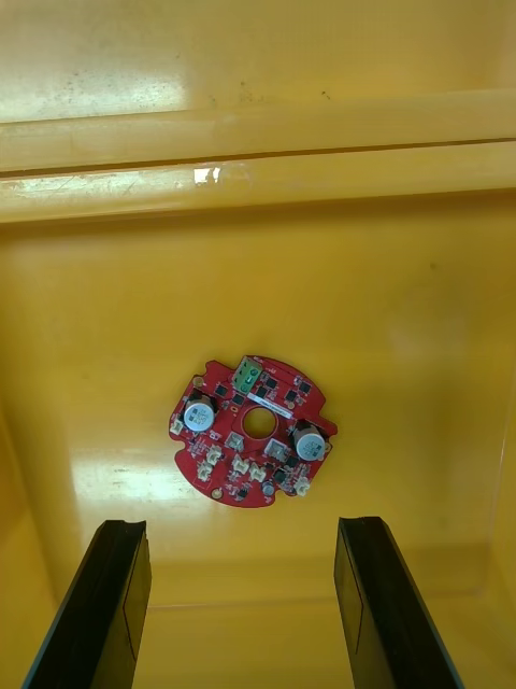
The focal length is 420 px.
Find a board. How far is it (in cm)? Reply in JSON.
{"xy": [252, 431], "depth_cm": 24.4}
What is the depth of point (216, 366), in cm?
23.1
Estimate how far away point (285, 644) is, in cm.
28.1
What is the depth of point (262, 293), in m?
0.223
